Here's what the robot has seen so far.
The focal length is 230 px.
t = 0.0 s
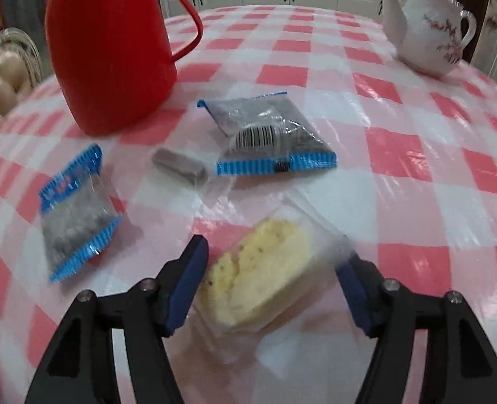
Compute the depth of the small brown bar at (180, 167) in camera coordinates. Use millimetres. Roughly 161 millimeters
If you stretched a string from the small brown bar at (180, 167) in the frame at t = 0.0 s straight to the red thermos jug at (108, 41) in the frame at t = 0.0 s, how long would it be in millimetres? Roughly 131 millimeters
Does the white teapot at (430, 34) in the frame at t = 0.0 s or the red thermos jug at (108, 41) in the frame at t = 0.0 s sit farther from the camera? The white teapot
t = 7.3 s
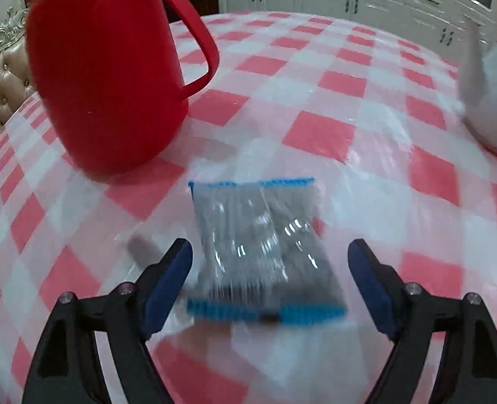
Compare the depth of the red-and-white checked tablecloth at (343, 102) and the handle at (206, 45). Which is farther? The red-and-white checked tablecloth
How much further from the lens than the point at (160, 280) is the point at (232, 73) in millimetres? Roughly 173 millimeters
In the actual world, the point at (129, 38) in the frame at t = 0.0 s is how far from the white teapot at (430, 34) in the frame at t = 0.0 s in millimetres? Roughly 362 millimeters
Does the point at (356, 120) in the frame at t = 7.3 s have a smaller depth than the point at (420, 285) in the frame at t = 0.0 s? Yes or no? No
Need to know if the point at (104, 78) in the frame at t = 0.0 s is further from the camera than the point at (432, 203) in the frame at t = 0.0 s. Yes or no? Yes
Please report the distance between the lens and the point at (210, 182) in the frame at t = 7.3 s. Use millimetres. Roughly 162 millimeters
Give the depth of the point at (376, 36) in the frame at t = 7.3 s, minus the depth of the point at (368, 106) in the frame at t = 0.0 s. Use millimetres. 164 millimeters
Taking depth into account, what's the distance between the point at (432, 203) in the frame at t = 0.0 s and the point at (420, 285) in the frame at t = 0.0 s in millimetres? Roughly 64 millimeters
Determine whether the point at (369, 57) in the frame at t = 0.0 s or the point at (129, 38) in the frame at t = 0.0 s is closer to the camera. The point at (129, 38) in the frame at t = 0.0 s
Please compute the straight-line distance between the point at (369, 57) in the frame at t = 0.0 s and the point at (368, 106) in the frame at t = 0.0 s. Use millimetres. Roughly 153 millimeters
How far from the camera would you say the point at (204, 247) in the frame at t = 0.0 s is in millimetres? Roughly 111 millimeters
